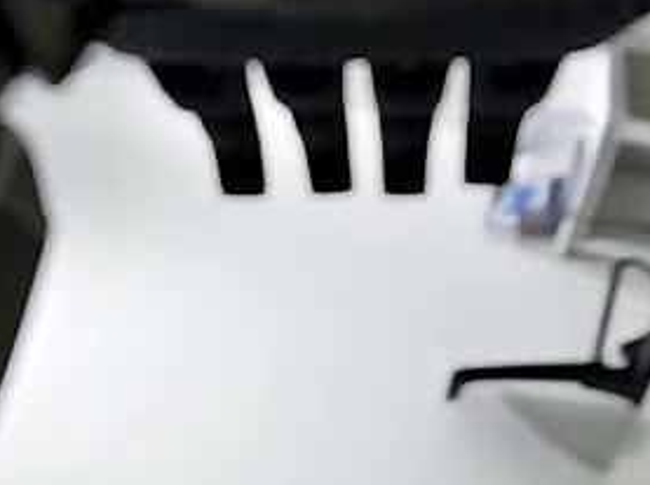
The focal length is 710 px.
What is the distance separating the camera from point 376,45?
74mm

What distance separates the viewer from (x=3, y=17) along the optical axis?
6.5cm

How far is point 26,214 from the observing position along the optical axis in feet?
0.23

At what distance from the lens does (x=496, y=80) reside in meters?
0.10

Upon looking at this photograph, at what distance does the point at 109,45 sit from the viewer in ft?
0.24

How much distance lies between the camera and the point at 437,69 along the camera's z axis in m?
0.09

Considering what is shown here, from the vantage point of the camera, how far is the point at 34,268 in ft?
0.24

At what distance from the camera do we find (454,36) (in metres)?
0.07
